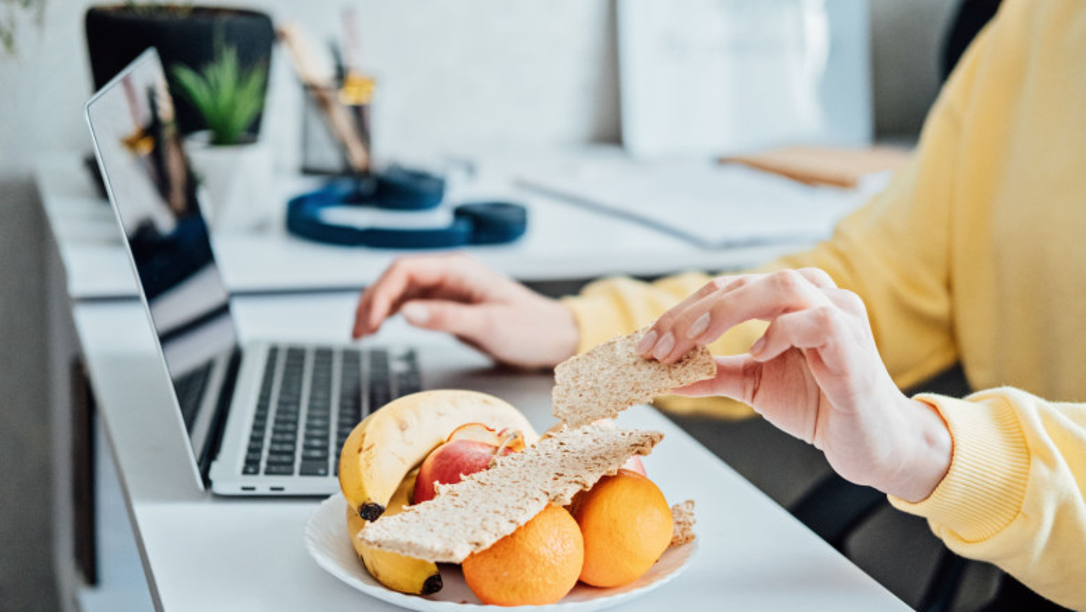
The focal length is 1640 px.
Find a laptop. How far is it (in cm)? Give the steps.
Position in the image: (195, 320)
Endpoints: (99, 91), (325, 491)
Size in pixels = √((325 - 99)² + (491 - 91)²) = 459 px
Physical size ≈ 30.9 cm
Distance from the camera = focal length × physical size / size in pixels = 1640 × 30.9 / 459 = 110.4 cm
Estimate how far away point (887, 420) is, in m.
0.91
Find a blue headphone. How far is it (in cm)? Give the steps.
Position in the image: (404, 200)
Endpoints: (287, 206), (526, 220)
Size in pixels = √((526 - 287)² + (220 - 206)²) = 239 px
Physical size ≈ 21.7 cm
Distance from the camera = focal length × physical size / size in pixels = 1640 × 21.7 / 239 = 148.9 cm
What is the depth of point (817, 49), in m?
2.02
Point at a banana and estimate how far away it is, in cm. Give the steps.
Position in the image: (412, 441)
Endpoints: (340, 479), (497, 398)
Size in pixels = √((497 - 340)² + (479 - 398)²) = 177 px
Physical size ≈ 9.9 cm
Distance from the camera = focal length × physical size / size in pixels = 1640 × 9.9 / 177 = 91.7 cm
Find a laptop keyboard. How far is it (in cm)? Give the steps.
Position in the image: (320, 404)
Endpoints: (242, 468), (412, 351)
Size in pixels = √((412 - 242)² + (468 - 351)²) = 206 px
Physical size ≈ 13.9 cm
Distance from the camera = focal length × physical size / size in pixels = 1640 × 13.9 / 206 = 110.7 cm
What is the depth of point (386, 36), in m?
1.88
